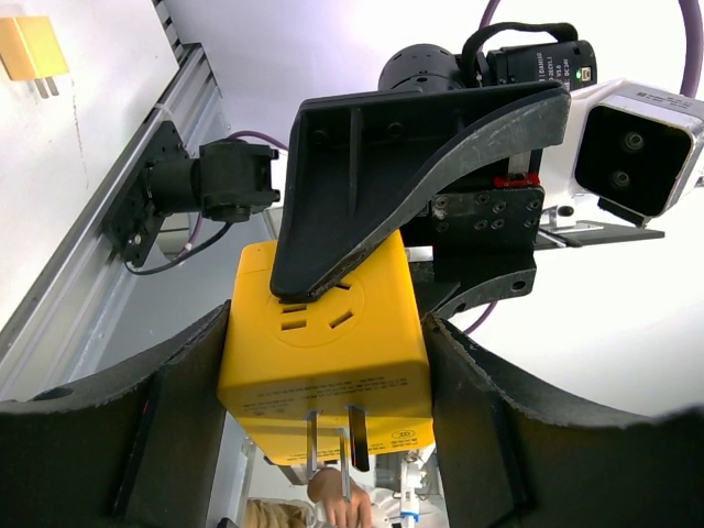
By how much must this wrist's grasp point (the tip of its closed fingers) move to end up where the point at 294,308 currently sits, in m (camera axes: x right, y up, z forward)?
(-0.011, 0.005, -0.019)

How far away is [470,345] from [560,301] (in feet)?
4.165

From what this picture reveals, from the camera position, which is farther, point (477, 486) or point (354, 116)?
point (354, 116)

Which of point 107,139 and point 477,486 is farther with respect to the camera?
point 107,139

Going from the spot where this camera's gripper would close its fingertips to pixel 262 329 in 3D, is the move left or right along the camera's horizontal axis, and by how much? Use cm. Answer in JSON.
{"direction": "left", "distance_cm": 2.0}

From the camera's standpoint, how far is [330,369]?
11.4cm

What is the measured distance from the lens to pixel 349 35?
63.8cm

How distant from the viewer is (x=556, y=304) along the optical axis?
49.03 inches

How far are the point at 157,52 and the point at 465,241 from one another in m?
0.522

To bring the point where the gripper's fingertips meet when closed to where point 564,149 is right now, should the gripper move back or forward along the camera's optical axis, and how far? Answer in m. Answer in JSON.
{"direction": "forward", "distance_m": 0.039}

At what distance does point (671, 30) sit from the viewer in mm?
623

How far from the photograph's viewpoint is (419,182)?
143mm

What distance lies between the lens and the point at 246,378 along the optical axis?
0.117 meters

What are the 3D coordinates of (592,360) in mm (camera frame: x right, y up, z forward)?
(817, -315, 1442)

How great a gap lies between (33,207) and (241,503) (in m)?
0.611

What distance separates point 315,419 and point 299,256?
0.049 metres

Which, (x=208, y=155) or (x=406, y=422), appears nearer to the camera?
(x=406, y=422)

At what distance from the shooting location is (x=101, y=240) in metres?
0.426

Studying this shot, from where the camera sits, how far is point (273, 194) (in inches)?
18.62

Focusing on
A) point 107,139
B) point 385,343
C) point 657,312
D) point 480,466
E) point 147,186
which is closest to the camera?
point 480,466

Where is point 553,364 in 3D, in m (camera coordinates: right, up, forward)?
(0.702, -0.337, 1.476)

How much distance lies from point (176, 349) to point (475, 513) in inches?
2.98

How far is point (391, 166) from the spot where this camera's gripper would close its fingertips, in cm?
5.9

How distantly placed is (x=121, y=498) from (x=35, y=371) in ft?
1.144

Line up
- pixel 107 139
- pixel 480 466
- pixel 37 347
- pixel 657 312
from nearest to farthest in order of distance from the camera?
pixel 480 466, pixel 37 347, pixel 107 139, pixel 657 312

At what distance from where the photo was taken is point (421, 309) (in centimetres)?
19.8

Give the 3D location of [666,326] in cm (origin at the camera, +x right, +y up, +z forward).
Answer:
(95.8, -18.0, 129.2)
